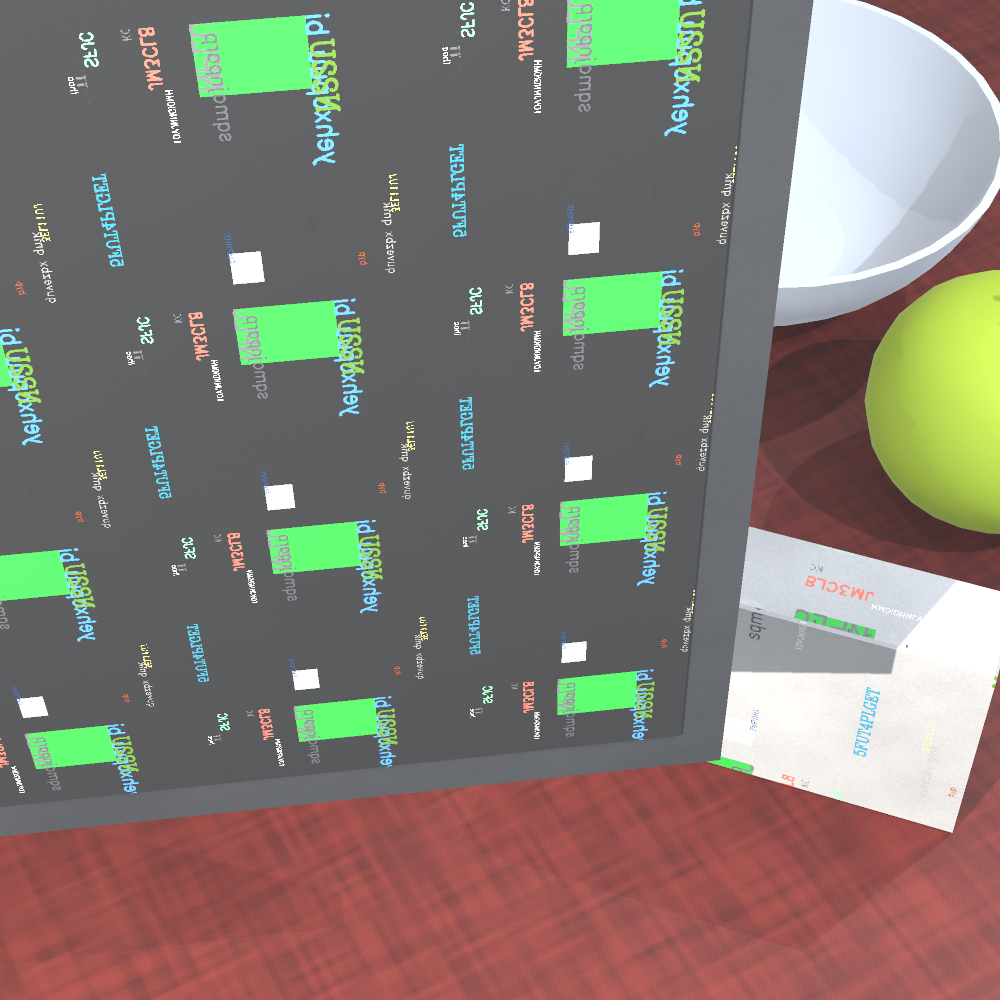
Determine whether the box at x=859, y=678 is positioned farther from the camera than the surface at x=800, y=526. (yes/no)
No
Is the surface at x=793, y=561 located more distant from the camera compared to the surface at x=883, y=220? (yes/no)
No
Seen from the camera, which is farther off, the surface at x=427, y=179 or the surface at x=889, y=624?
The surface at x=889, y=624
